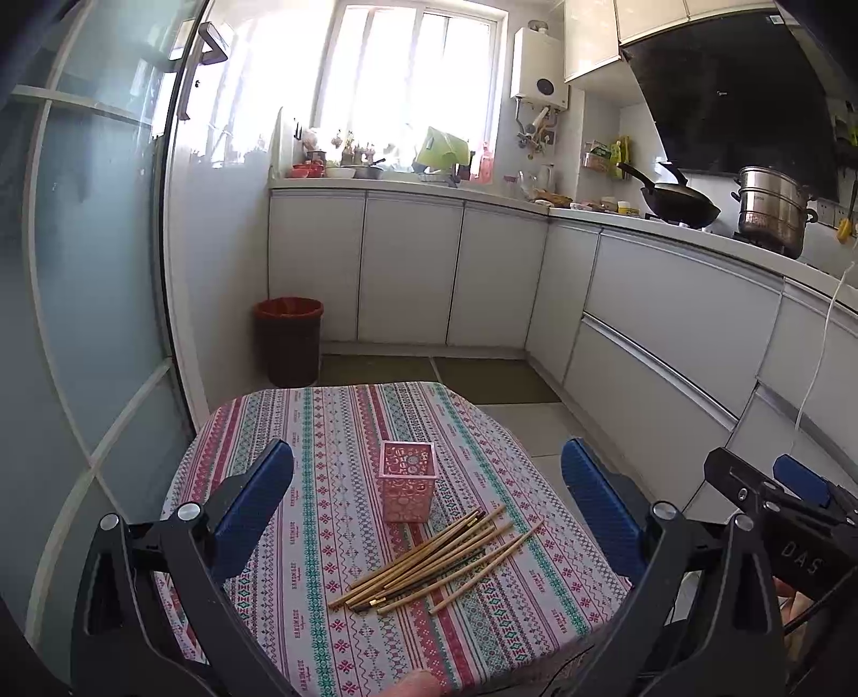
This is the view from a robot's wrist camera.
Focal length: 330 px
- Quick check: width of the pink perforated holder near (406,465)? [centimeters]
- Somewhere near 7.4 centimeters.
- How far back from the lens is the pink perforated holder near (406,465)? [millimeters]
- The camera is 473 millimeters from the pink perforated holder near (406,465).
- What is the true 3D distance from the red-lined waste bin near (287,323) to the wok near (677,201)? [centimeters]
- About 144.1 centimeters, straight-line.
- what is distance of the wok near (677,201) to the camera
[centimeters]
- Estimated at 81.8 centimeters.
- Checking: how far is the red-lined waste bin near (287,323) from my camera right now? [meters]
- It's roughly 1.074 meters from the lens.
